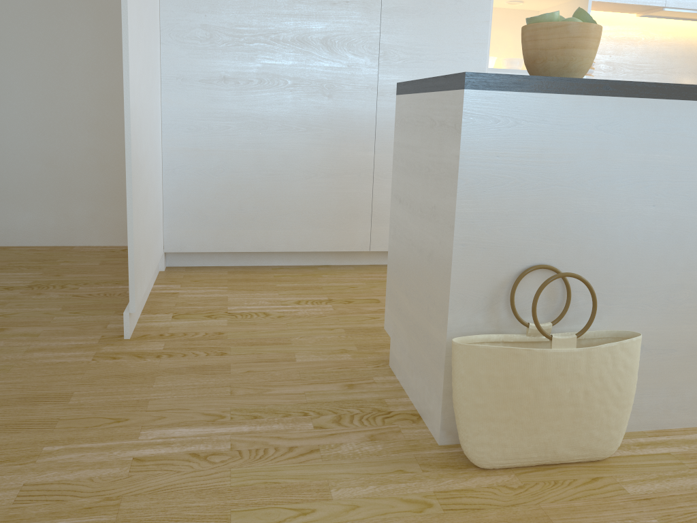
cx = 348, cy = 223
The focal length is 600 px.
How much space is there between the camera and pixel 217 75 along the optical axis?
302 cm

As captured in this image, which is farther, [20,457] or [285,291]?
[285,291]

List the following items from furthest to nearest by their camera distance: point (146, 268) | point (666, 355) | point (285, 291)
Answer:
1. point (285, 291)
2. point (146, 268)
3. point (666, 355)

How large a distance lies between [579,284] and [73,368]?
5.14ft

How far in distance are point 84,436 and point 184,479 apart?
0.35 m

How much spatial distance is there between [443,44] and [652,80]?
182cm

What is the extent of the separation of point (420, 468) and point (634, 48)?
11.8 feet

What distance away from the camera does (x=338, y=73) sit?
10.3 ft

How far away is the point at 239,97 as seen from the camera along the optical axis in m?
3.05

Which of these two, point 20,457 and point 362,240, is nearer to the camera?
point 20,457

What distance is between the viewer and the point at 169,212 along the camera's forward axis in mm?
3092

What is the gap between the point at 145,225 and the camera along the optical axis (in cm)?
245

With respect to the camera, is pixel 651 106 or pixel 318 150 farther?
pixel 318 150

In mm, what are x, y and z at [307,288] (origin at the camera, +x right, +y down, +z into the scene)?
(-201, 316, 2933)

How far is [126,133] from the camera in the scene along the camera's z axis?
81.8 inches

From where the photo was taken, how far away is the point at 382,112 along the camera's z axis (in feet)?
10.5

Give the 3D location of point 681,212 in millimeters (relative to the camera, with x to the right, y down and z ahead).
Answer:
(876, -28, 1586)

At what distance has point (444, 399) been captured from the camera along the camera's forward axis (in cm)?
155

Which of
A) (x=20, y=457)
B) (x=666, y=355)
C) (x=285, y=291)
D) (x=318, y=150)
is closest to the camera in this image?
(x=20, y=457)

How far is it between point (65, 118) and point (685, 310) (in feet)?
10.7

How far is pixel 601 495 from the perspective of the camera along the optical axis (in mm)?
1390

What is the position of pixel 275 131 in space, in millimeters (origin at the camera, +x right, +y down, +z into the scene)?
(-379, -475, 3119)

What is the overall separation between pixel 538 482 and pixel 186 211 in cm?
222
